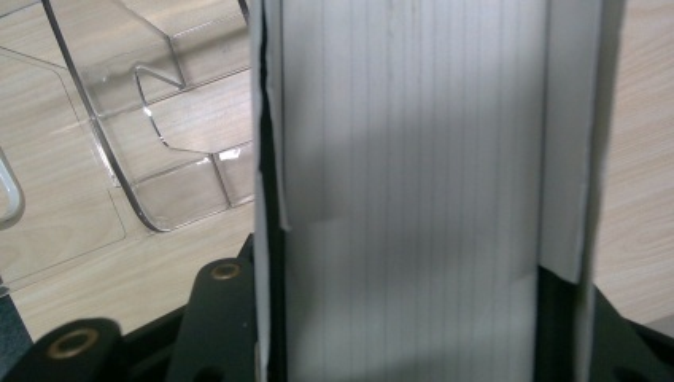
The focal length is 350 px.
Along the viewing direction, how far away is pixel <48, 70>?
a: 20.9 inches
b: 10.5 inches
b
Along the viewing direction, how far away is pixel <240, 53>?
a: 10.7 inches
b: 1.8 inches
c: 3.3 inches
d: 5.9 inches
a
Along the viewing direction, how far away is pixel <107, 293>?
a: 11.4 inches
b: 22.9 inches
a
